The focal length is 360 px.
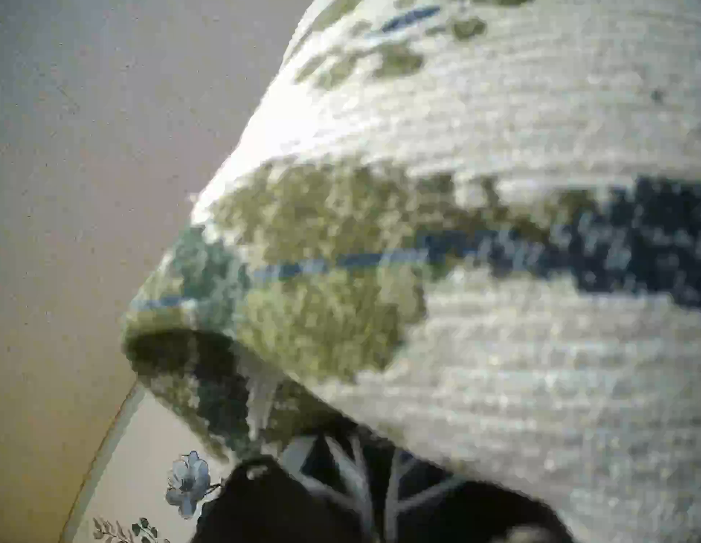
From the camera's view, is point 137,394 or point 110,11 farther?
point 137,394

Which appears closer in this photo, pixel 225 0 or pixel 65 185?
pixel 65 185

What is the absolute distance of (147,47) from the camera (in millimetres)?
1247

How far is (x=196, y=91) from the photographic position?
1440mm

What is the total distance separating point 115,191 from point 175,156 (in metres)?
0.280

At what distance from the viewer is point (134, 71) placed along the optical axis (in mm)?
1237

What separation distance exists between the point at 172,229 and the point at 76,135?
51.3 centimetres

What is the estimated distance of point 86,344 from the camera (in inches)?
51.17

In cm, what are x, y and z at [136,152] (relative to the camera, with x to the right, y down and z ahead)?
(-81.7, -46.1, 132.4)

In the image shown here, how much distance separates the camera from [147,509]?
1063mm

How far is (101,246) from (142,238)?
0.527 feet

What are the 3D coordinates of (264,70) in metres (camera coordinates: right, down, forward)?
(-0.409, -0.946, 1.650)

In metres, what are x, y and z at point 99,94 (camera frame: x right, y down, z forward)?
(-0.895, -0.640, 1.169)

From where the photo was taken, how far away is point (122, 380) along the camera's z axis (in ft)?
4.686

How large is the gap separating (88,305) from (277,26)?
1.480 m

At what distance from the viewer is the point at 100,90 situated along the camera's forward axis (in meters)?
1.165

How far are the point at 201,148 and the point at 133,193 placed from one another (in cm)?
34.5

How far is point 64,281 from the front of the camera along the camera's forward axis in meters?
1.205

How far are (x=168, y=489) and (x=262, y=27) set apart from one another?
6.323ft

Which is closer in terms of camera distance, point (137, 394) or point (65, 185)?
point (65, 185)

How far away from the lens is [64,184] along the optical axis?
1.150 m
